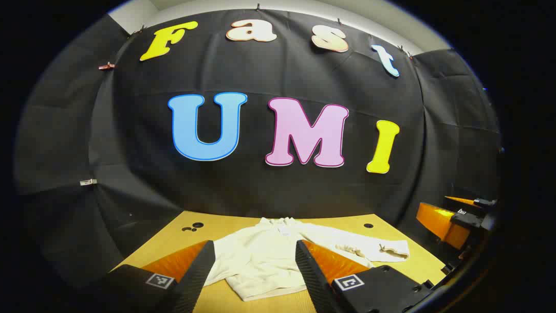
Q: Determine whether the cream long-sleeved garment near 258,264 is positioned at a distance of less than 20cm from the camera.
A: No
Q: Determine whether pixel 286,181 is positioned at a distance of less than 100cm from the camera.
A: Yes
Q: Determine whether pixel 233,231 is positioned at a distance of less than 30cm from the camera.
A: No
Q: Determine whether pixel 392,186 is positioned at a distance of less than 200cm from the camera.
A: Yes
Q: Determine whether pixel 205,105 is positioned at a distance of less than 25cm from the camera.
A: No
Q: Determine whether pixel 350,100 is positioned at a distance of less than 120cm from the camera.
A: Yes
